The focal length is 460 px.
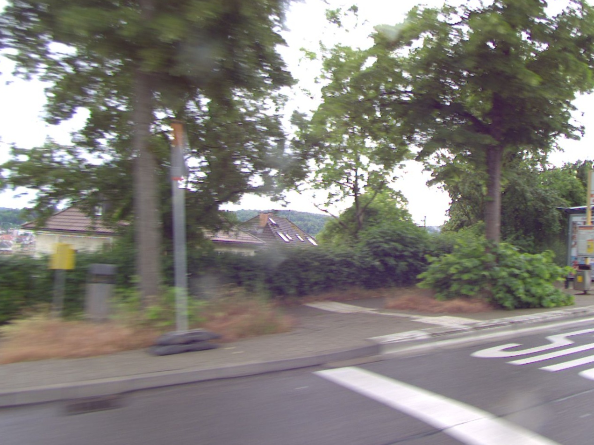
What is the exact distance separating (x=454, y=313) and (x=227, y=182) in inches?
254

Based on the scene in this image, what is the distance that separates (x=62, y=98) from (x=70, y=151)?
68.9 inches

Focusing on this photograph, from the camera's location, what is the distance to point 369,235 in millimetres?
14341

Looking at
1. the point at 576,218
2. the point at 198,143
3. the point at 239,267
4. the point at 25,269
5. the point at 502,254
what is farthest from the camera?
the point at 576,218

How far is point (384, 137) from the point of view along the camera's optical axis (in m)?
13.2

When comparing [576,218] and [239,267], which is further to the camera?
[576,218]

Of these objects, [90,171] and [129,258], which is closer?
[129,258]

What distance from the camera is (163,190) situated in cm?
1196

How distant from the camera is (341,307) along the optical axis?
1012 centimetres

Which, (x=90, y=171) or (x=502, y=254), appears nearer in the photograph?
(x=502, y=254)

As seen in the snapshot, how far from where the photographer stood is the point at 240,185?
12106 millimetres

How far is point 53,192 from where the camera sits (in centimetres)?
1406

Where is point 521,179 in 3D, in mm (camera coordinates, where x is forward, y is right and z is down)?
(17457, 8891, -1663)

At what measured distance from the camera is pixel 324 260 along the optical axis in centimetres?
1280

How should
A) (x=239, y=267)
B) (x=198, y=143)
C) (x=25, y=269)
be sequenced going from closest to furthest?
(x=25, y=269), (x=239, y=267), (x=198, y=143)

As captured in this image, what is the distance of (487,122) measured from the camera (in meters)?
10.6

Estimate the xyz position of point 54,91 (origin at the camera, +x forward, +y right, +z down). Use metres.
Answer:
(12.12, -5.99, -3.12)

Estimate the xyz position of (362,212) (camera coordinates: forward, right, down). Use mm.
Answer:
(18284, 2647, -376)

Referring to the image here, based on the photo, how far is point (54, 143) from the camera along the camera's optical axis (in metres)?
13.1

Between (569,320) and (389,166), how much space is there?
6.97m

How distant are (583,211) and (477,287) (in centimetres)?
531

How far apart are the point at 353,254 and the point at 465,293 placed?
405 cm

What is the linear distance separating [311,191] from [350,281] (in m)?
6.95
